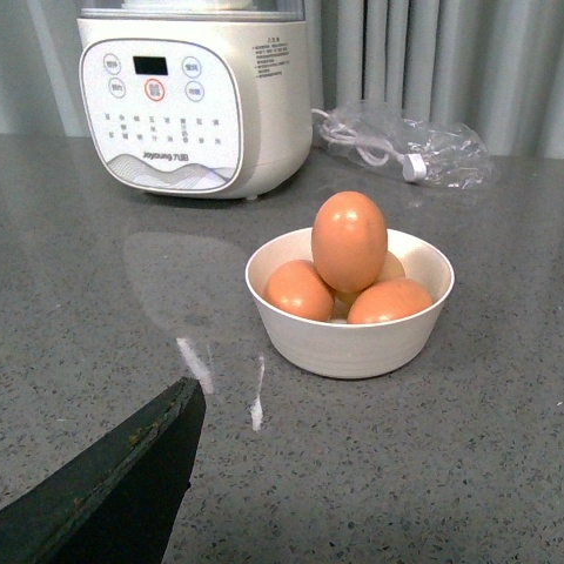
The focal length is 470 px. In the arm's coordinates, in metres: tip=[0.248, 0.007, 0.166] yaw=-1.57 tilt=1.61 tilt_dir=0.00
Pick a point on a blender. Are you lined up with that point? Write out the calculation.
Blender: at (195, 106)
Where the gripper would land, going straight down: below the picture
Error right in the picture ~ -0.139 m
Error up in the picture ~ 0.349 m
Picture right, in the arm's axes = (cos(yaw), sin(yaw)) = (cos(-1.57), sin(-1.57)) = (0.001, -1.000)
Picture up, in the arm's axes = (-sin(yaw), cos(yaw)) = (1.000, 0.001)
Move = error right * picture right + error up * picture up = -0.139 * (0.001, -1.000) + 0.349 * (1.000, 0.001) = (0.349, 0.139) m
Goal = tip + move = (0.248, 0.007) + (0.349, 0.139) = (0.597, 0.146) m
Distance to move = sqrt(0.349**2 + 0.139**2) = 0.376 m
Lined up (within 0.02 m)? 0.376 >= 0.02, so no
